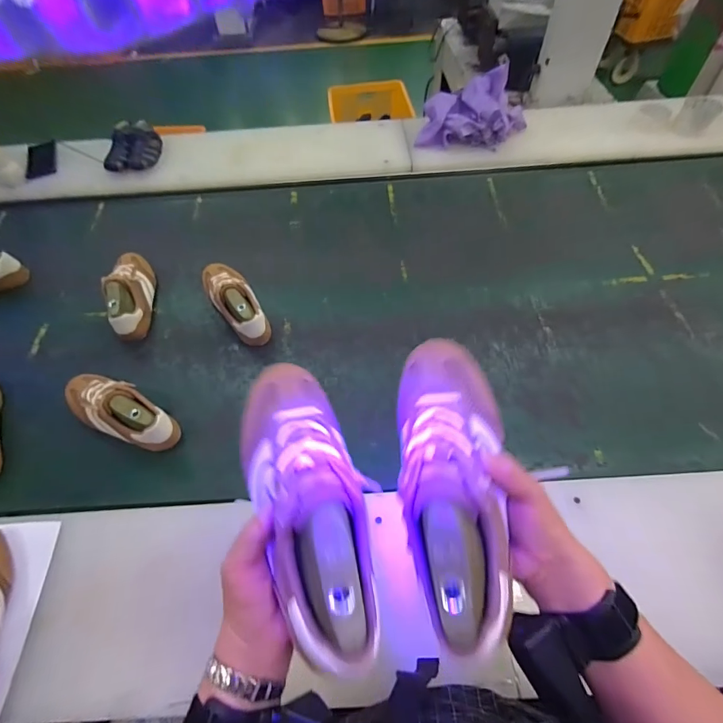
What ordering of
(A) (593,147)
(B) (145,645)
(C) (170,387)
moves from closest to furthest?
(B) (145,645) < (C) (170,387) < (A) (593,147)

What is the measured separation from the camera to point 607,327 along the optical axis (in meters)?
0.803

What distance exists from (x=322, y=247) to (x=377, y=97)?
1.901 metres

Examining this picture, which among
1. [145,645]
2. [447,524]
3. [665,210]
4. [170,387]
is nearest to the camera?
[447,524]

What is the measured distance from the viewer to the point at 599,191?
1077 millimetres

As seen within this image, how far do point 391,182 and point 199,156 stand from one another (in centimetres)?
55.9

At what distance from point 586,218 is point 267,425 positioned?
1038 mm

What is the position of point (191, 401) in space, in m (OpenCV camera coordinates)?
(-0.327, 0.077, 0.764)

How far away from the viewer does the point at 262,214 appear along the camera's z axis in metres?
1.078

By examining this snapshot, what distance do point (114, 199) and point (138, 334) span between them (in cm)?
51.6

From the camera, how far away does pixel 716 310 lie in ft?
2.697

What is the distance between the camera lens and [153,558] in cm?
64.9

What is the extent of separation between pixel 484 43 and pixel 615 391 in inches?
49.08

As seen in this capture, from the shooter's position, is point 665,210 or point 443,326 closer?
point 443,326

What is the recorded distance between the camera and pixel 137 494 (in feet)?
2.175

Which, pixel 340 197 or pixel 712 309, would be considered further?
pixel 340 197

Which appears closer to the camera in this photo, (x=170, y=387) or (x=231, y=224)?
(x=170, y=387)

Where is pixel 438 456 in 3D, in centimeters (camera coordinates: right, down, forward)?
(5.7, 7.1, 29.5)

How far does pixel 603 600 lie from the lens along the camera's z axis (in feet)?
0.955

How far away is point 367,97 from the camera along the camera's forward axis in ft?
7.907

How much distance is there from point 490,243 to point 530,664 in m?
0.876

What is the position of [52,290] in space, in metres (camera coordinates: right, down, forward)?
(-0.724, -0.166, 0.932)

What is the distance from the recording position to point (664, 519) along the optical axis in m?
0.573
